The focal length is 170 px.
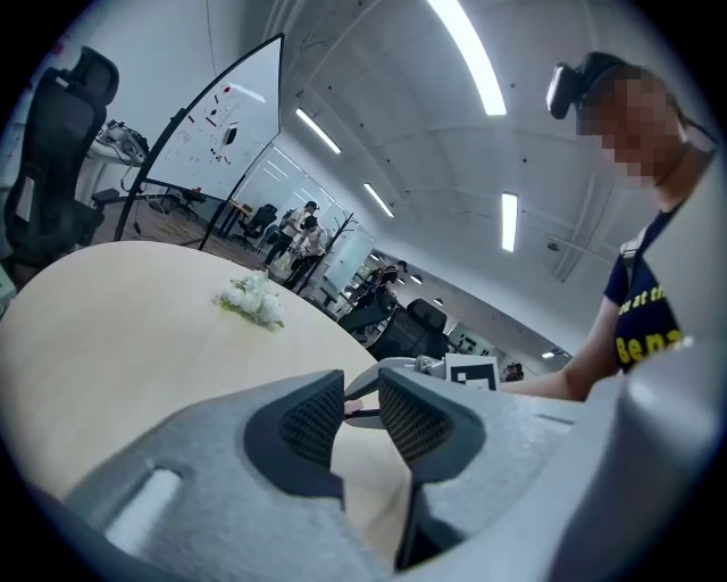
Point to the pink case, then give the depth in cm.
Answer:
(353, 405), 19.6 cm

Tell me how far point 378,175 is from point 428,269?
2.933 meters

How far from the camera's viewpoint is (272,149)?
10.193 ft

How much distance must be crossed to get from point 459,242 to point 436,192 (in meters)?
1.536

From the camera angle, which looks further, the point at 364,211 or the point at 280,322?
the point at 364,211

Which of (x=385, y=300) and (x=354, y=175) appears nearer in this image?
(x=385, y=300)

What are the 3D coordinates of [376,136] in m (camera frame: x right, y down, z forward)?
(0.320, -3.343, 3.120)

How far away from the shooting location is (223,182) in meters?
1.033

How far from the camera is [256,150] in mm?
1148

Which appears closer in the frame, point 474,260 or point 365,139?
point 365,139

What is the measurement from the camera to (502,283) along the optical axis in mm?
3252

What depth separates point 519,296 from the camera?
2.927 metres

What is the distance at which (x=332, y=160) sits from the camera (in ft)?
13.393

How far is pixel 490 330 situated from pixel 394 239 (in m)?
3.902

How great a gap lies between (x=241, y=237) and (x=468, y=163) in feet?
16.186

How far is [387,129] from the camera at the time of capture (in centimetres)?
273.6

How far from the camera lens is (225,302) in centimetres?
38.8

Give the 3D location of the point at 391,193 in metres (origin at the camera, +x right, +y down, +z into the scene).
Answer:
(0.864, -2.757, 4.714)
